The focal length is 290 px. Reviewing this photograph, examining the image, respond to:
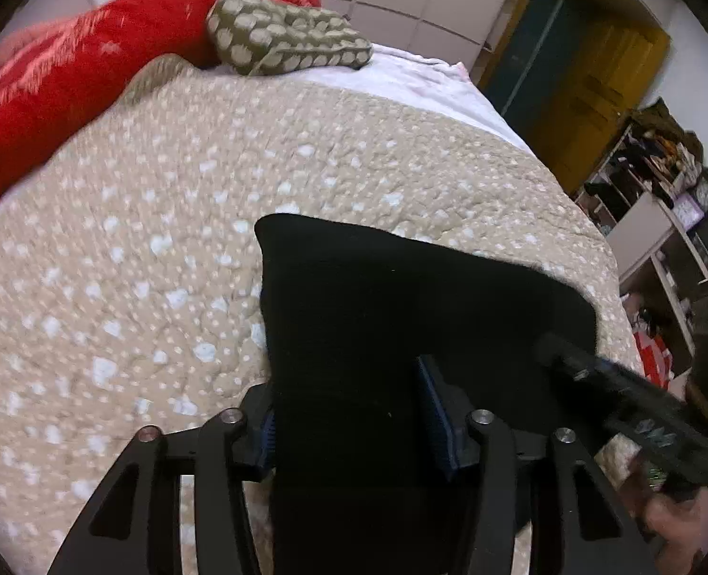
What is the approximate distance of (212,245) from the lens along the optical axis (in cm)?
17.5

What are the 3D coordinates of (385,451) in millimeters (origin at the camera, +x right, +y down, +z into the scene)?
(11, 57, 90)

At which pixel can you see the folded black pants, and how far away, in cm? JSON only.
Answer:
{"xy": [406, 324], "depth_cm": 12.2}

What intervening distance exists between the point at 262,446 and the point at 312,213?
175 mm

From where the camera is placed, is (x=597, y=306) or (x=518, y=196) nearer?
(x=597, y=306)

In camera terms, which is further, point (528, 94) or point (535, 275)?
point (528, 94)

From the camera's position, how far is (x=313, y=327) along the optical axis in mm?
104

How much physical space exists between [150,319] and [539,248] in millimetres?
358

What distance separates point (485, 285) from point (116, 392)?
8.00 inches

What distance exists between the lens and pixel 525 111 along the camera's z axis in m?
2.352

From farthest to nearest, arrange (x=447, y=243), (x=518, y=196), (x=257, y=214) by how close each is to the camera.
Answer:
(x=518, y=196) > (x=447, y=243) > (x=257, y=214)

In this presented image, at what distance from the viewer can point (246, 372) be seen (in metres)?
0.135

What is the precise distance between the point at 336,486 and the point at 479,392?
0.260ft

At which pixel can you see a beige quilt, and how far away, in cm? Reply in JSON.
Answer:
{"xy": [145, 267], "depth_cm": 15.2}

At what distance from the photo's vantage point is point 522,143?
567 millimetres

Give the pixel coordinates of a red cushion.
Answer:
(74, 78)

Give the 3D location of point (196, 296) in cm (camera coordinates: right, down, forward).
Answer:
(-9.1, 0.5, 15.1)

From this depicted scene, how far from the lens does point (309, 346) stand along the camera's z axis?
0.329ft

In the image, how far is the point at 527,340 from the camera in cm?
13.6

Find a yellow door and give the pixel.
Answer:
(596, 92)

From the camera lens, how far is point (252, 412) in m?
0.077
